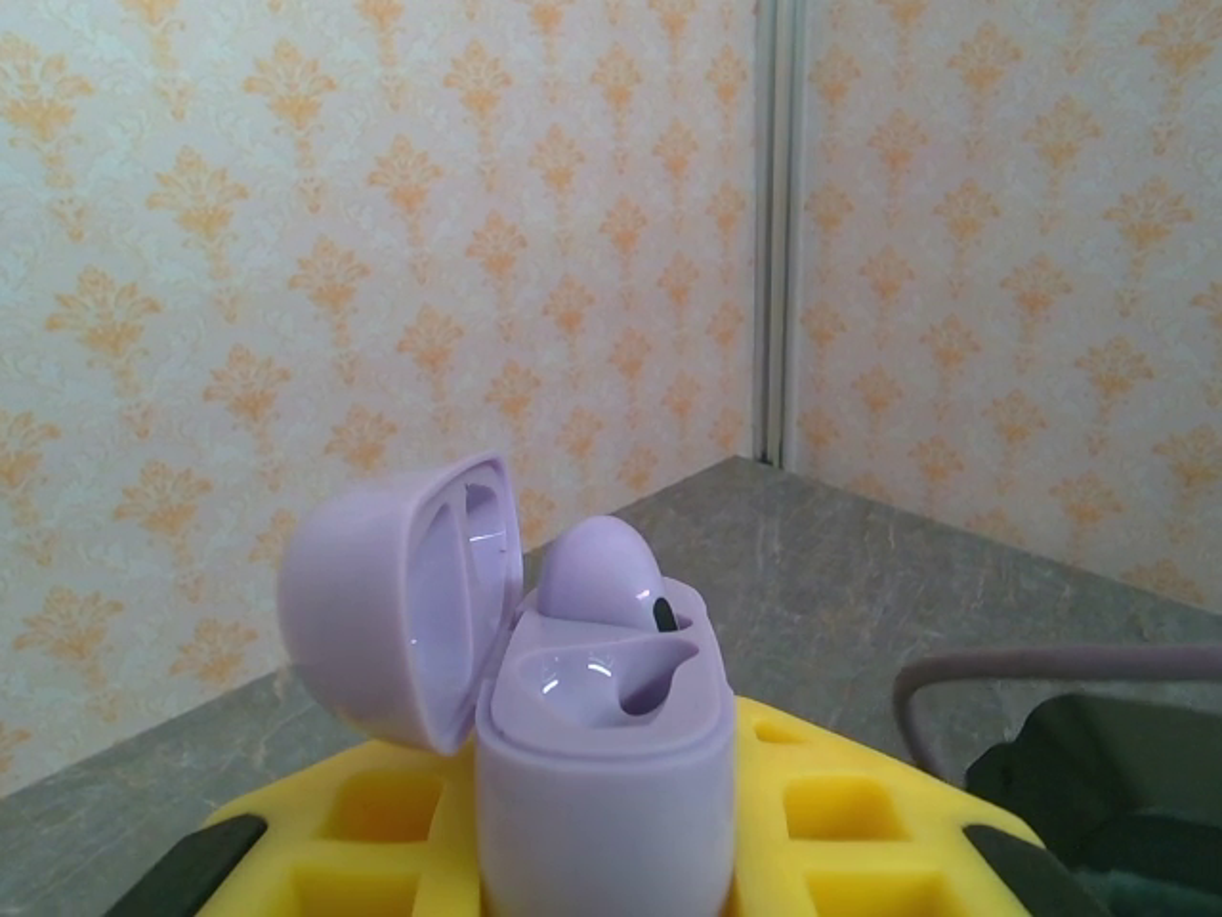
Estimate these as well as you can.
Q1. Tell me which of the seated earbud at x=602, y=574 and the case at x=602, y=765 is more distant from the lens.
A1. seated earbud

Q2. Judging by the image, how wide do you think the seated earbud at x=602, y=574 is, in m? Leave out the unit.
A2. 0.012

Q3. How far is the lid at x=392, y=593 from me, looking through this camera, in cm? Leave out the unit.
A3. 5.4

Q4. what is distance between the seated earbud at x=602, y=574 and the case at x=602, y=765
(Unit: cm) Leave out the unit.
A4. 2.6

